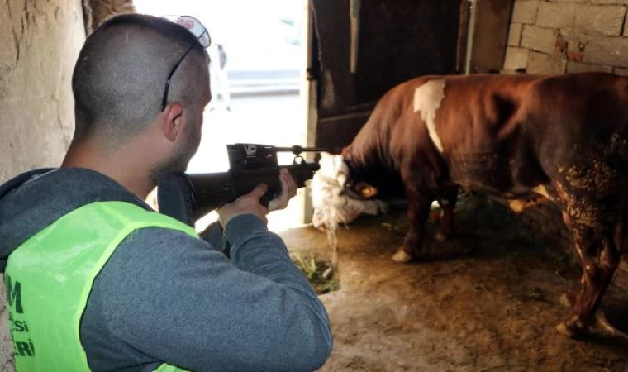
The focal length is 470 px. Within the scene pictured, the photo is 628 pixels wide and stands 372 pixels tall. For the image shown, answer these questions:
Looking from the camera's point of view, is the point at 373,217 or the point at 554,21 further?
the point at 373,217

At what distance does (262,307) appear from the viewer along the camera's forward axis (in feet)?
3.09

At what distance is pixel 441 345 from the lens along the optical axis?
3.31 metres

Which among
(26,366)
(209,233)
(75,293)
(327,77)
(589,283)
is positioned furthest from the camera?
(327,77)

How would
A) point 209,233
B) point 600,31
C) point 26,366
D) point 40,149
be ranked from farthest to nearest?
point 600,31 > point 40,149 > point 209,233 > point 26,366

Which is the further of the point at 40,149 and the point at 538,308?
the point at 538,308

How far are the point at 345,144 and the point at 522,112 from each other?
7.48 ft

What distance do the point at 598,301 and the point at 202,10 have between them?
11.5m

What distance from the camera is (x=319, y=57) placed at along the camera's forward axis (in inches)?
193

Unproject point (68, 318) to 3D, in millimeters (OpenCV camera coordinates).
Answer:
(-466, 251, 897)

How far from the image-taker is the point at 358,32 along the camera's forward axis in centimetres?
497

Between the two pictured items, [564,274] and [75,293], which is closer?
[75,293]

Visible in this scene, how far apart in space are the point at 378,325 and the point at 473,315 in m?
0.75

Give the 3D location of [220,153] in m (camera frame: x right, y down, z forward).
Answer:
(-1.48, -0.52, 7.49)

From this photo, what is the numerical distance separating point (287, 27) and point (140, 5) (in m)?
10.6

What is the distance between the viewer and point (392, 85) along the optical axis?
5484 mm

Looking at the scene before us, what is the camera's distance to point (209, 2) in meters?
13.1

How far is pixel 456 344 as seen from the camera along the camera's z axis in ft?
10.9

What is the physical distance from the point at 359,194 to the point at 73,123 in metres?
2.79

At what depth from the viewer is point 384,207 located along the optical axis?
16.7 ft

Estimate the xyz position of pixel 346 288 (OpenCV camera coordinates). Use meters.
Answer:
(0.28, 0.89, 4.09)

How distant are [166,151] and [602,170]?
3.08 m

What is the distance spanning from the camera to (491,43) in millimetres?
5188
